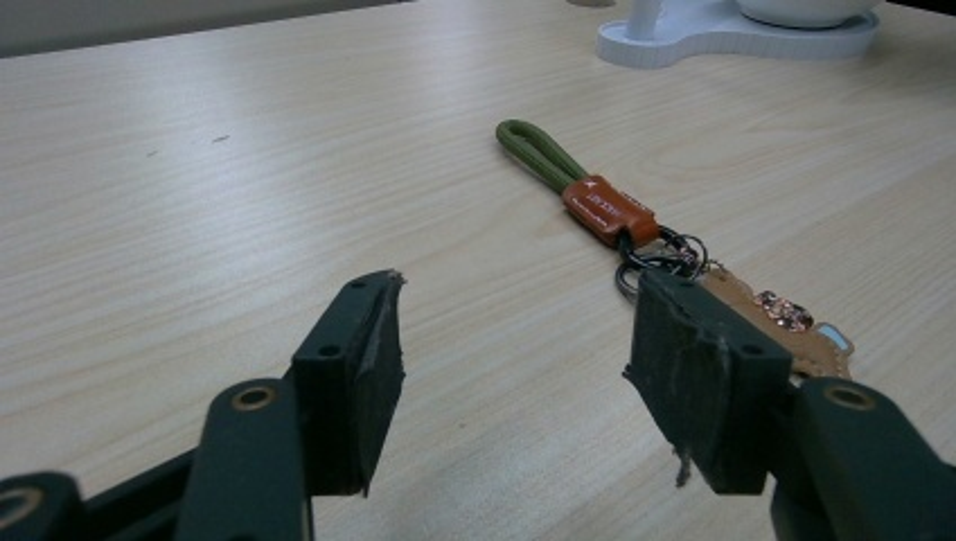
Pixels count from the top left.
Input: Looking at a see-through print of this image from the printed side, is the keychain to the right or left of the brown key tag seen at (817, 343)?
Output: Left
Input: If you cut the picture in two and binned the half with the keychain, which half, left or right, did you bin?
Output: Right
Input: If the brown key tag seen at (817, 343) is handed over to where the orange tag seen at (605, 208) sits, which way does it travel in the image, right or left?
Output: Left
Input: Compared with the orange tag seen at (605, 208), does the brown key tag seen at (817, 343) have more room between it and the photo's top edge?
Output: Yes
